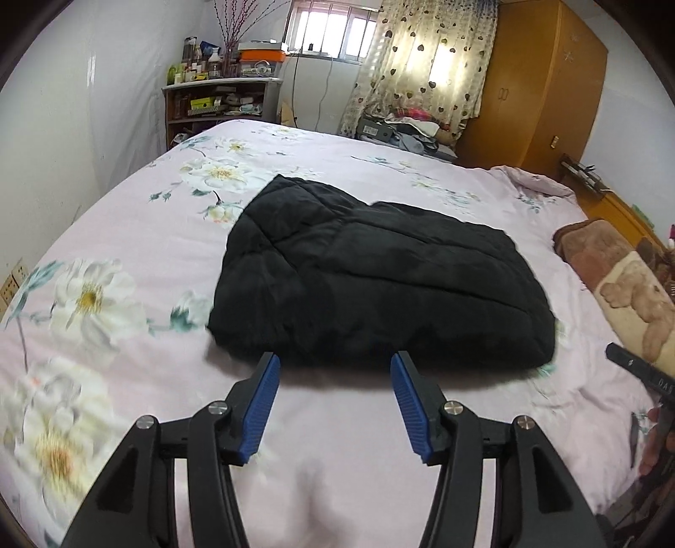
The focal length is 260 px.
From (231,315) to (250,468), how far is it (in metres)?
0.140

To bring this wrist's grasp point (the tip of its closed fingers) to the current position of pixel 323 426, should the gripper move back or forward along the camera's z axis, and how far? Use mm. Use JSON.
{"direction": "forward", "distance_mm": 92}

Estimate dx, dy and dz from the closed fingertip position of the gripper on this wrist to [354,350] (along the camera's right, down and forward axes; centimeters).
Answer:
(2.0, 2.0, 9.9)

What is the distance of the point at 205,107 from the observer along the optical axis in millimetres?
1163

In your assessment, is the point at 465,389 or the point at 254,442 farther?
the point at 465,389

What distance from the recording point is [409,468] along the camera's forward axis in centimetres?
20.2

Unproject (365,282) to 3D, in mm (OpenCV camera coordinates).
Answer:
(30, -7, 238)

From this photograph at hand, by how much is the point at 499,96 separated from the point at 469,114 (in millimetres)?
321

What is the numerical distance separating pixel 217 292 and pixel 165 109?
168.3 cm

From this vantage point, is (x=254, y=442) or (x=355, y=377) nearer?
(x=254, y=442)

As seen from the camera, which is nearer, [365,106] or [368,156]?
[368,156]

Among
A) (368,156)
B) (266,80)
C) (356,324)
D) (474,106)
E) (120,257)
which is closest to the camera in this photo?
(356,324)

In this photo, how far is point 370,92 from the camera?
1.364 m

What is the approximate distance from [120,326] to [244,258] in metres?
0.165

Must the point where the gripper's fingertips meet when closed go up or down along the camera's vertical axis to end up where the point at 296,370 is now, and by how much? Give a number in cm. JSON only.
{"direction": "down", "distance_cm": 4.9}

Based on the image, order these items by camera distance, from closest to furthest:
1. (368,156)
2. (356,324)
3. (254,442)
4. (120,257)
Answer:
(254,442)
(356,324)
(120,257)
(368,156)

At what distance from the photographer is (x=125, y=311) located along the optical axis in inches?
8.87

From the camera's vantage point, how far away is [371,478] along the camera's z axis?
0.630 feet

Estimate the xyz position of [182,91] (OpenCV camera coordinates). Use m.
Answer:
(-0.950, -1.255, 1.067)

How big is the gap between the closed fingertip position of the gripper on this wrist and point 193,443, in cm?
8.5

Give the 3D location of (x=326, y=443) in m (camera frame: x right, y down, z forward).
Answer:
(-0.006, 0.142, 0.211)

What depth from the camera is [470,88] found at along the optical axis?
4.108 ft

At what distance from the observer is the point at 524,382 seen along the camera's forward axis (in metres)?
0.301

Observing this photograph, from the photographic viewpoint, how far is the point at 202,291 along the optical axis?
0.286 metres

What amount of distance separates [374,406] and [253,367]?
0.430 ft

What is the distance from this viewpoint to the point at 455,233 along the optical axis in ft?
1.100

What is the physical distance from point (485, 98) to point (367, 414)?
208.2cm
